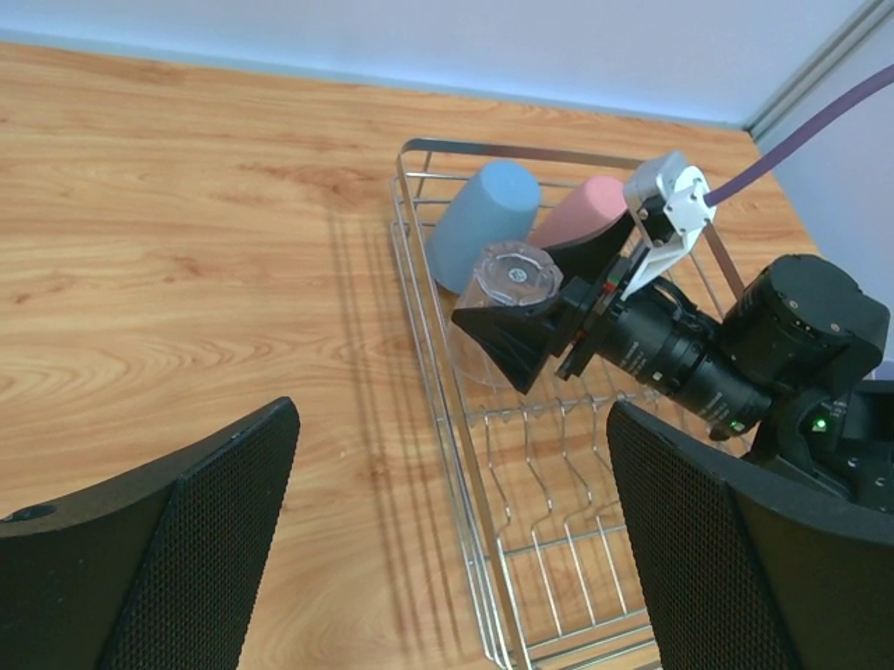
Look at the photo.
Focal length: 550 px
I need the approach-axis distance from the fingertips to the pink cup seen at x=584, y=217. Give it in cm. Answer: 28.8cm
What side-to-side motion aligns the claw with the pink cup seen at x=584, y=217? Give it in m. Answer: right by 0.105m
